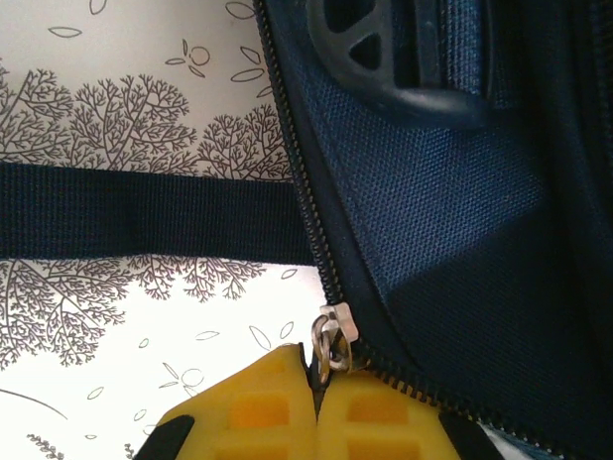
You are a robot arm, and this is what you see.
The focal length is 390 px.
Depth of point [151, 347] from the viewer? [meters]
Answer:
Roughly 0.123 m from the viewpoint.
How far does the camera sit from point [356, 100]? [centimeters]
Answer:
Roughly 8.3 cm.
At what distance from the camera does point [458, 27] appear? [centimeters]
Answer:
Maybe 8.2 cm.
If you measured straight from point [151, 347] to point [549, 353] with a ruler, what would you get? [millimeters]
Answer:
I get 110 mm.
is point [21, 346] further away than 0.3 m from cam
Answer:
No.
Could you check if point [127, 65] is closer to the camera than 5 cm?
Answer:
No.
